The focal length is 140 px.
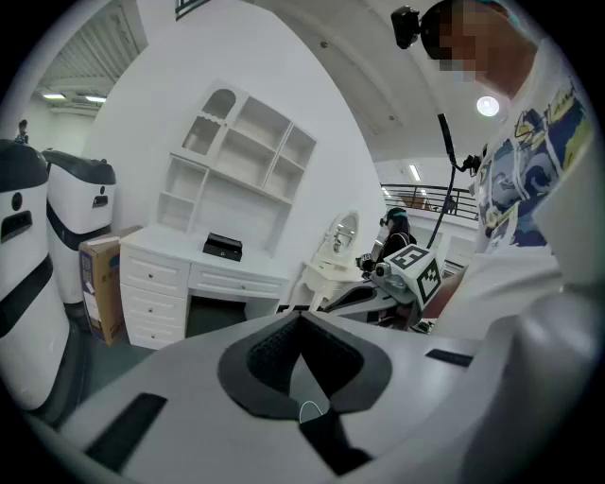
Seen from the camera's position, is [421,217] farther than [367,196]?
Yes

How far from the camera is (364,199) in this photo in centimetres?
204.6

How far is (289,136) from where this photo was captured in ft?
3.742

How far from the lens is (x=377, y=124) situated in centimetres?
362.0

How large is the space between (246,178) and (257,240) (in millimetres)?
579

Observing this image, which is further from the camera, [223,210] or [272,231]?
[272,231]

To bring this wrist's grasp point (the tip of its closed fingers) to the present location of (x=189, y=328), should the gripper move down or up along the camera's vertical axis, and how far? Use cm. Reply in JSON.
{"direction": "down", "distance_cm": 67.2}

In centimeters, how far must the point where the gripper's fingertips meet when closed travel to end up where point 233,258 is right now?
82.7

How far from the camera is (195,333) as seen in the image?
2.918 feet

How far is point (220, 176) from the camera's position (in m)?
0.957

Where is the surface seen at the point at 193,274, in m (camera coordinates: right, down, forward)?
(-0.543, 0.164, 0.604)

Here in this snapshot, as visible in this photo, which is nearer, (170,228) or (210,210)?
(170,228)

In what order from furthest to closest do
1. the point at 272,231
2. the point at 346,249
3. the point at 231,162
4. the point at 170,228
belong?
the point at 346,249 → the point at 272,231 → the point at 231,162 → the point at 170,228

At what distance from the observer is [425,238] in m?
3.545

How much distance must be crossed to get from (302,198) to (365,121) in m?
4.694

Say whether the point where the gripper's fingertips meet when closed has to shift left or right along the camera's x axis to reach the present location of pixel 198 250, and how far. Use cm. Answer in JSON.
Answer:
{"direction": "left", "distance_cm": 60.5}

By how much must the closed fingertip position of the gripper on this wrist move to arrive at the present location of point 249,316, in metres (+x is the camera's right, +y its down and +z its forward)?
(-0.562, 0.728, 1.238)

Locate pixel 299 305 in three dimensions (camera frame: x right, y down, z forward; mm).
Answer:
(-37, 838, 1772)

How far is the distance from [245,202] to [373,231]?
7.116 feet

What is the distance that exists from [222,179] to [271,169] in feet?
1.400

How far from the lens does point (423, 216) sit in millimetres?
3678

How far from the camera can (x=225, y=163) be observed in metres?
0.996

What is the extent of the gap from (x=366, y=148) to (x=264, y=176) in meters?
1.733

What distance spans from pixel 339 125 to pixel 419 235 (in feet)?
13.488

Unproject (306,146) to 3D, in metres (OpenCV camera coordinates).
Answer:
(0.046, -0.916, 1.227)

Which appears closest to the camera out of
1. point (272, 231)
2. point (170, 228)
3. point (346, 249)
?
point (170, 228)

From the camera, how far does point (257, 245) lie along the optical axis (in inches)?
52.93
